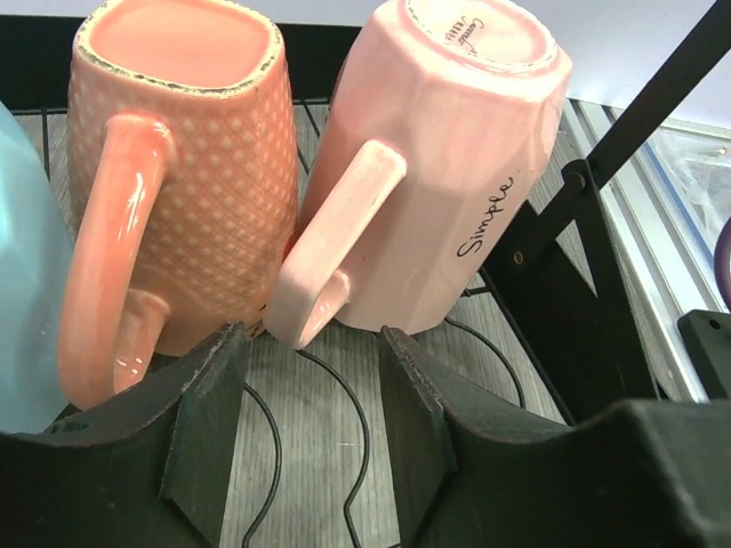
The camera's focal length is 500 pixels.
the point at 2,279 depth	10.3 centimetres
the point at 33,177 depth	11.3 centimetres
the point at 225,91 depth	11.4 centimetres
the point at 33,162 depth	11.5 centimetres
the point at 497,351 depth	22.3 centimetres
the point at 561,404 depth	21.2 centimetres
